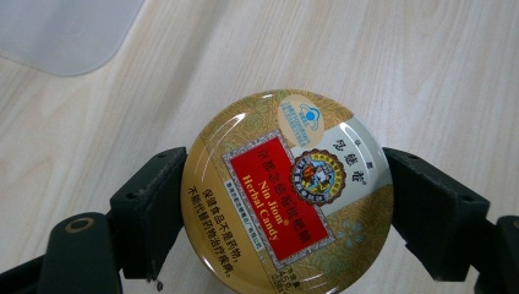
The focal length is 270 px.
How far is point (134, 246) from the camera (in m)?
0.067
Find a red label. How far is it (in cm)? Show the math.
Pixel: (293, 226)
Edge pixels: (253, 149), (303, 247)
Apparent size = sqrt((303 - 253)**2 + (247 - 149)**2) = 110 px
True size ~ 3.3 cm
Distance = focal length * true size / apparent size = 270 * 3.3 / 110 = 8.1 cm
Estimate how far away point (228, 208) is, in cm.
8.2
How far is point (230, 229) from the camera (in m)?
0.082
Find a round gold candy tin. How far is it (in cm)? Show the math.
Pixel: (287, 196)
Edge pixels: (181, 191), (392, 191)
Apparent size = 392 - 181 = 211 px
True size ~ 6.6 cm
Distance = focal length * true size / apparent size = 270 * 6.6 / 211 = 8.4 cm
